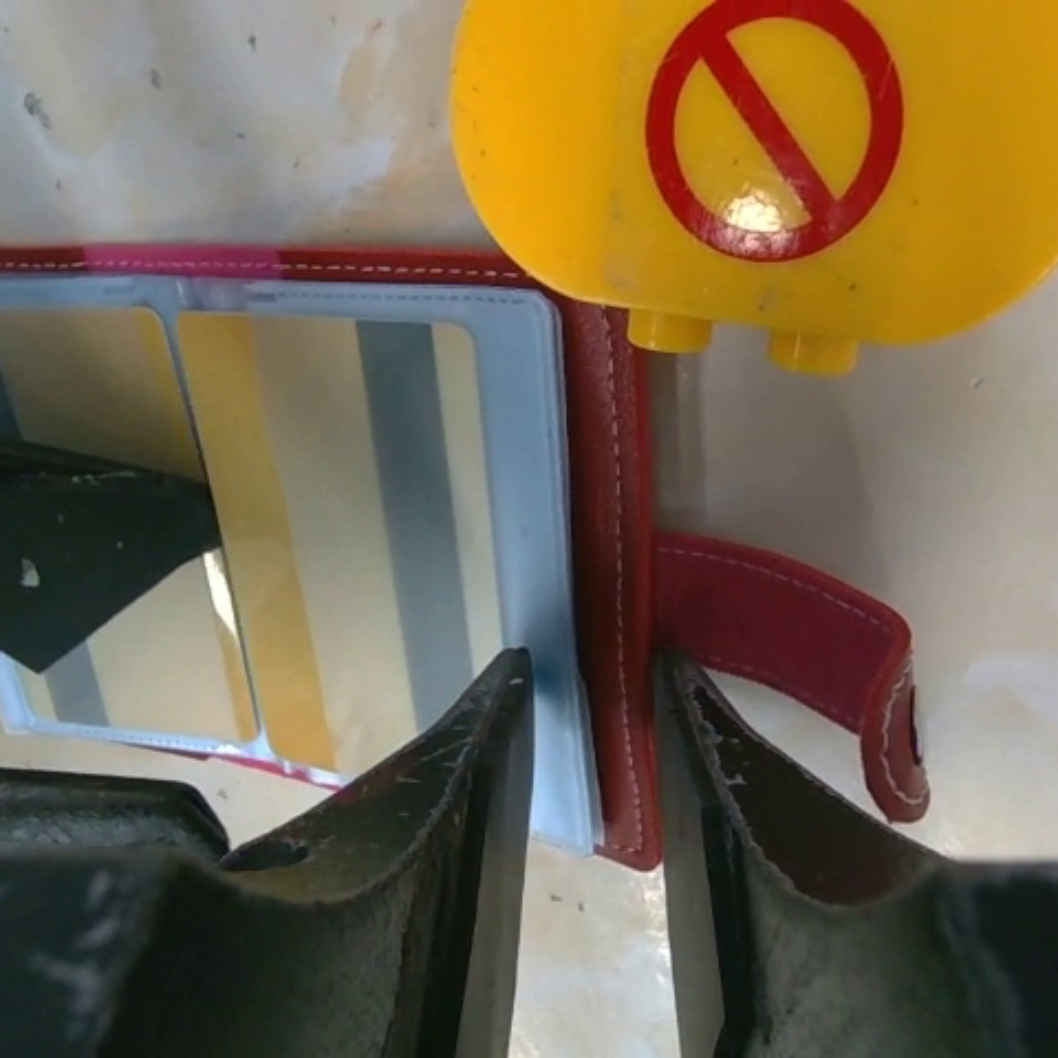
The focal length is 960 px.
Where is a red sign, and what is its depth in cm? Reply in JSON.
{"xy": [699, 45], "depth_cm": 8.7}
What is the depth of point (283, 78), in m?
0.136
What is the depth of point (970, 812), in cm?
14.6
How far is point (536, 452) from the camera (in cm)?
14.0
